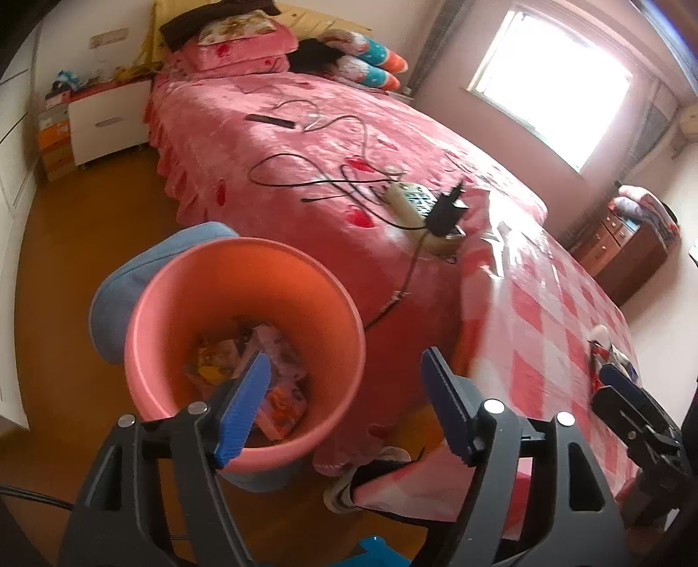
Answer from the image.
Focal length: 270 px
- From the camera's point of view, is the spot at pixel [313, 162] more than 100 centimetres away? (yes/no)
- No.
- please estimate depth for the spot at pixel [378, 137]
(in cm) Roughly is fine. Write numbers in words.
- Seventy-eight centimetres.
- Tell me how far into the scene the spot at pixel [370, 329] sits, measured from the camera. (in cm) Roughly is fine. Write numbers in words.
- Thirty-three centimetres.
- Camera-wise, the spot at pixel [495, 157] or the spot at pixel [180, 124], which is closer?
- The spot at pixel [180, 124].
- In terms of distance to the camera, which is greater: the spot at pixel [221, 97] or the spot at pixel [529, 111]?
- The spot at pixel [529, 111].
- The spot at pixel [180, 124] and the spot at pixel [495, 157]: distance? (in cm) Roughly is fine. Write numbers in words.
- Two hundred sixty-nine centimetres.
